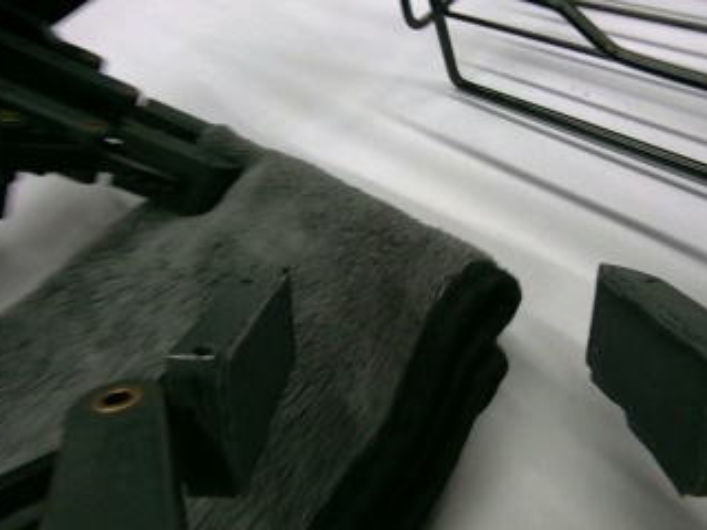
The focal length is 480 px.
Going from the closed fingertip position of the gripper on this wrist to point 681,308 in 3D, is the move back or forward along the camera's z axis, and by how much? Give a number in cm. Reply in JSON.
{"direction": "back", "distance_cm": 3.9}

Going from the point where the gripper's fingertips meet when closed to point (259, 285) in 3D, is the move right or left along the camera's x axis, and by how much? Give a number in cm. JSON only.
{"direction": "left", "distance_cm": 3.6}

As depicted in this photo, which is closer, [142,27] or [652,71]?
[652,71]

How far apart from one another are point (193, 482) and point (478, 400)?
7.3 centimetres

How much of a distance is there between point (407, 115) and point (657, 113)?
0.09m

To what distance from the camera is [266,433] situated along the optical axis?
8.1 cm

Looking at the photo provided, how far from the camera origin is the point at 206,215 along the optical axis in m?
0.17

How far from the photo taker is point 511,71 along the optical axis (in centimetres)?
18.8

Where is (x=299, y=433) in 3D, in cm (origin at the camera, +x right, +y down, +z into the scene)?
(-1.1, 3.4, 9.7)

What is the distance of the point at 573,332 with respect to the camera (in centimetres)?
12.6

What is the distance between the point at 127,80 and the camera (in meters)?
0.30

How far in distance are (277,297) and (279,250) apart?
5.6 centimetres

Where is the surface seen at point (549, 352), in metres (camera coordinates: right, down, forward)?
(0.053, 0.024, 0.125)

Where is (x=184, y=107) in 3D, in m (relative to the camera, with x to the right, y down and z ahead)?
(-0.088, -0.083, 0.261)

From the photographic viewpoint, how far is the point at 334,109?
0.21 m

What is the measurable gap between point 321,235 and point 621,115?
11.2cm

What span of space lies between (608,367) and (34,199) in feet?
0.92

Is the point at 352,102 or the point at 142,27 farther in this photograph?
the point at 142,27

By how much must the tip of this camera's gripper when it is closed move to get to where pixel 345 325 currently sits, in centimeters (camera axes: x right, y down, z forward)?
(-2.1, 0.8, 0.0)

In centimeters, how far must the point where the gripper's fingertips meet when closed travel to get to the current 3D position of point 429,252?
1.5

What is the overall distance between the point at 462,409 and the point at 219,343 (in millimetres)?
69

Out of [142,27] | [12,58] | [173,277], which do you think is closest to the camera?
[173,277]

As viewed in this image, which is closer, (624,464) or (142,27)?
(624,464)

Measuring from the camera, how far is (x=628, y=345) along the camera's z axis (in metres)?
0.08

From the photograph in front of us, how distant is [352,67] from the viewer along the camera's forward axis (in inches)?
8.94

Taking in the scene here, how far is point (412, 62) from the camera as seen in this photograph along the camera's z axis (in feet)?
0.70

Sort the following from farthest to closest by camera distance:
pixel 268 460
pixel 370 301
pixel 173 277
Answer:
pixel 173 277 > pixel 370 301 > pixel 268 460
